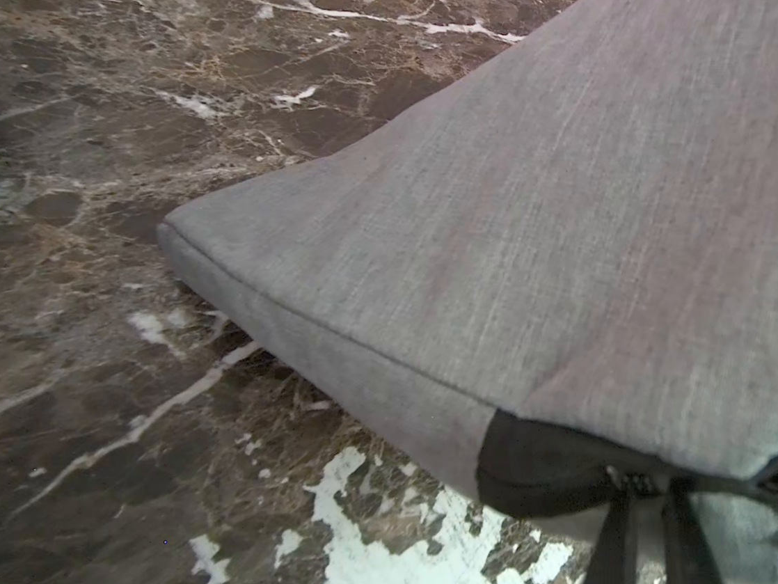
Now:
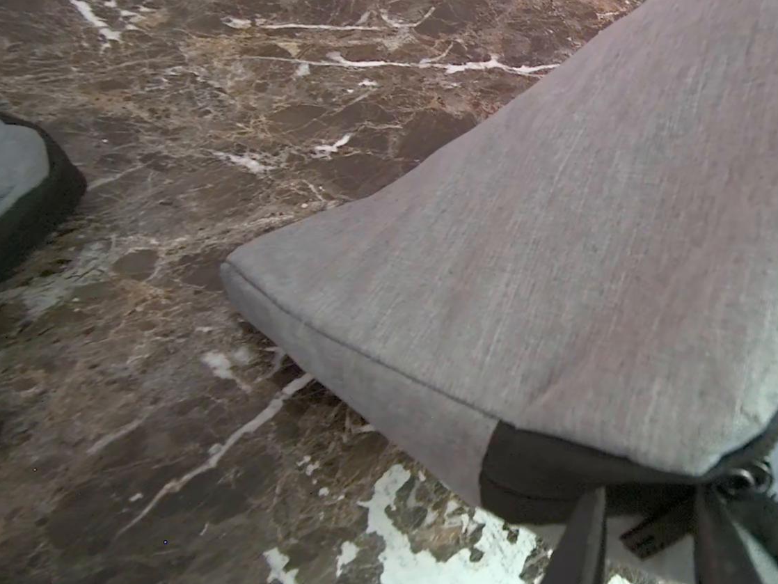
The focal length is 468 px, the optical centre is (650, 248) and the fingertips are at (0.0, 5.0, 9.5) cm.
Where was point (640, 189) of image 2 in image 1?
[663, 150]
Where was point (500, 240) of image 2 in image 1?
[493, 204]
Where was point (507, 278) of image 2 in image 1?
[503, 247]
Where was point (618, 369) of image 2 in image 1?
[645, 354]
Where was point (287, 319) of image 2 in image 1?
[238, 288]
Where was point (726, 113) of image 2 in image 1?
[765, 65]
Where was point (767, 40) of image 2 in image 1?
out of view
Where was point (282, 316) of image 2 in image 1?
[233, 285]
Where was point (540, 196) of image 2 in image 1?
[540, 155]
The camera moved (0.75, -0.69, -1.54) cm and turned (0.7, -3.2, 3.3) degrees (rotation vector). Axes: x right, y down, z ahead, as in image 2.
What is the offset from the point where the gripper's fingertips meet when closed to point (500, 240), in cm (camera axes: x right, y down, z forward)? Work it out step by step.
In image 1: (493, 204)
Lens distortion: small, but non-square pixels can throw off triangulation
Depth ≈ 15.6 cm
Right of the camera = (x - centre x) · depth / focal length = (500 - 650) · 15.6 / 468 = -5.0 cm
Down from the camera = (y - centre y) · depth / focal length = (240 - 248) · 15.6 / 468 = -0.3 cm
Offset = (right, down, depth) - fingertips = (-5.0, -0.3, 15.6) - (0.0, 5.0, 9.5) = (-5.0, -5.3, 6.1) cm
Between the fingers? no
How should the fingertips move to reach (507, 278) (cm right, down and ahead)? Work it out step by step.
In image 1: (503, 247)
Lens distortion: small, but non-square pixels can throw off triangulation
Depth ≈ 14.3 cm
Right of the camera = (x - centre x) · depth / focal length = (507 - 650) · 14.3 / 468 = -4.4 cm
Down from the camera = (y - centre y) · depth / focal length = (278 - 248) · 14.3 / 468 = 0.9 cm
Offset = (right, down, depth) - fingertips = (-4.4, 0.9, 14.3) - (0.0, 5.0, 9.5) = (-4.4, -4.1, 4.8) cm
Between the fingers? no
